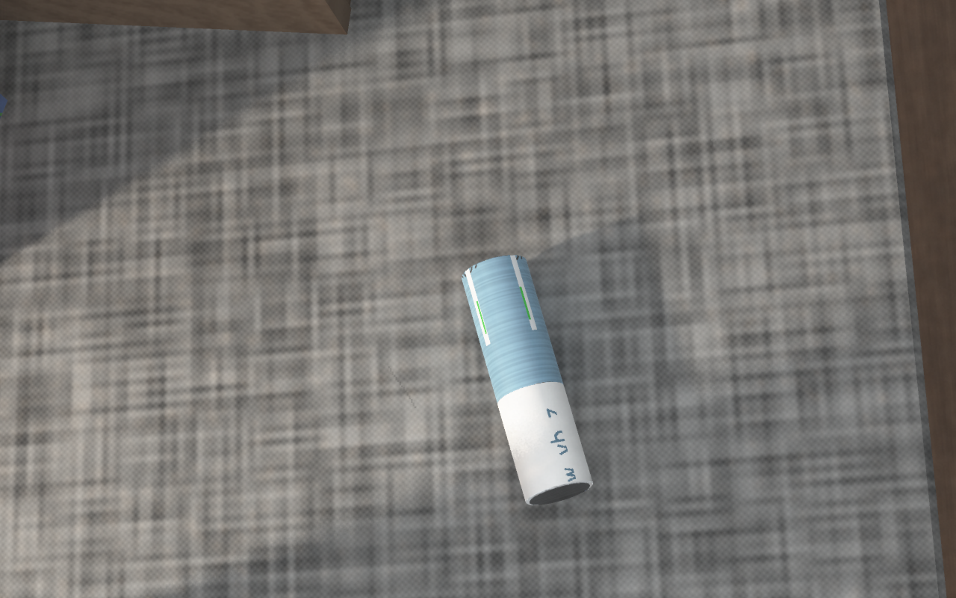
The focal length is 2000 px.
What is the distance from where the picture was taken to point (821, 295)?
531 millimetres

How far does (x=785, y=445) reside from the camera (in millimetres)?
522

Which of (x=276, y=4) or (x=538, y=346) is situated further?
(x=276, y=4)

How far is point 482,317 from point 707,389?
0.063 metres

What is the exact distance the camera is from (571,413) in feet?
1.724

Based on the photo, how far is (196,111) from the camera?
58.3 centimetres

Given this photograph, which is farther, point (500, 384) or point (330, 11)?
point (330, 11)

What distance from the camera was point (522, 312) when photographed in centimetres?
52.8

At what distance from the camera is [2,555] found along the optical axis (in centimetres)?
55.6

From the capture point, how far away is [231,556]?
0.543 m

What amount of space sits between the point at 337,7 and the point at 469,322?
0.325 ft

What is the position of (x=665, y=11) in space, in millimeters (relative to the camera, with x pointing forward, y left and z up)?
(562, -53, 81)

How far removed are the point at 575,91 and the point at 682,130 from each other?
33mm

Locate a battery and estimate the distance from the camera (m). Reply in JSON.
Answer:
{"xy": [526, 380], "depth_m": 0.522}

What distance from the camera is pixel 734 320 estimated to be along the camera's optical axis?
53.4cm

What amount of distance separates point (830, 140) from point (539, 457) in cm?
11.9

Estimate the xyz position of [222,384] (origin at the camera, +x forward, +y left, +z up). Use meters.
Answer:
(0.558, 0.071, -0.024)
